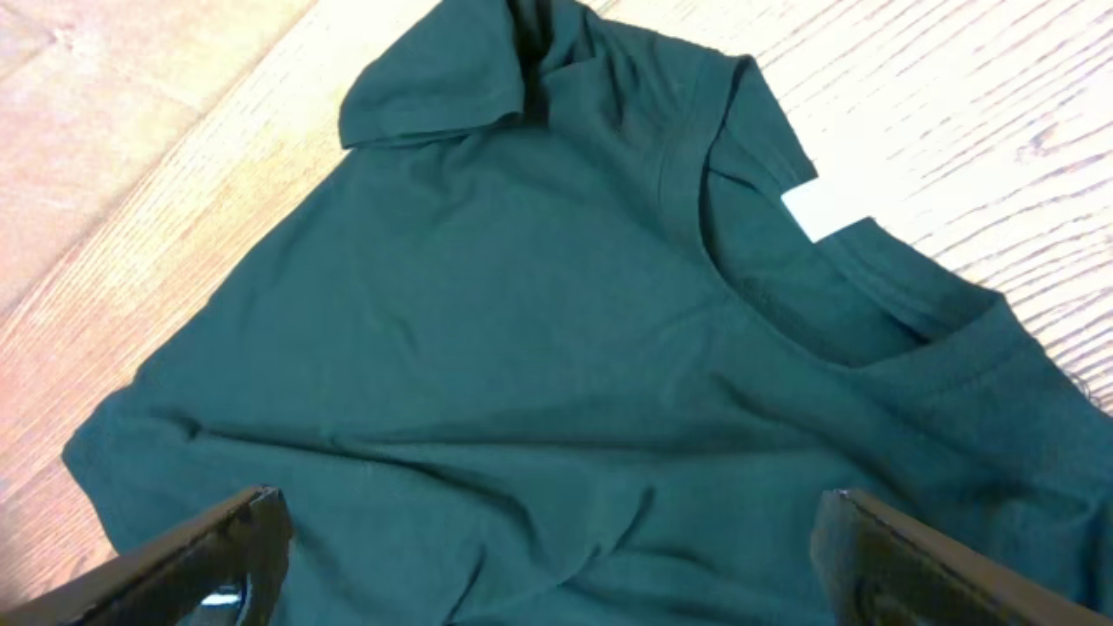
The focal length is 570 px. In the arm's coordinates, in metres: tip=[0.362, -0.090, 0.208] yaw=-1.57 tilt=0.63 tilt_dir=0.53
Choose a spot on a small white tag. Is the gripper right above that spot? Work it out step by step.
Small white tag: pixel (828, 206)
Spot straight below the gripper: (693, 417)
Offset right in the picture ≈ 0.069 m
Offset up in the picture ≈ 0.108 m
Picture right, in the arm's axes = (cos(yaw), sin(yaw)) = (cos(-1.57), sin(-1.57)) = (0.001, -1.000)
Picture up, in the arm's axes = (-sin(yaw), cos(yaw)) = (1.000, 0.001)
Move = offset right × picture right + offset up × picture up = 0.069 × (0.001, -1.000) + 0.108 × (1.000, 0.001) = (0.108, -0.069) m
Goal = tip + move = (0.362, -0.090) + (0.108, -0.069) = (0.470, -0.159) m
Distance to move = √(0.108² + (-0.069)²) = 0.128 m
Lined up (within 0.02 m)? 0.128 ≥ 0.02, so no
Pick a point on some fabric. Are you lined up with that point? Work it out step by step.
Fabric: pixel (550, 372)
Spot straight below the gripper: (693, 417)
Offset right in the picture ≈ -0.081 m
Offset up in the picture ≈ 0.022 m
Picture right, in the arm's axes = (cos(yaw), sin(yaw)) = (cos(-1.57), sin(-1.57)) = (0.001, -1.000)
Picture up, in the arm's axes = (-sin(yaw), cos(yaw)) = (1.000, 0.001)
Move = offset right × picture right + offset up × picture up = -0.081 × (0.001, -1.000) + 0.022 × (1.000, 0.001) = (0.022, 0.081) m
Goal = tip + move = (0.362, -0.090) + (0.022, 0.081) = (0.384, -0.009) m
Distance to move = √(0.022² + 0.081²) = 0.084 m
Lined up (within 0.02 m)? 0.084 ≥ 0.02, so no
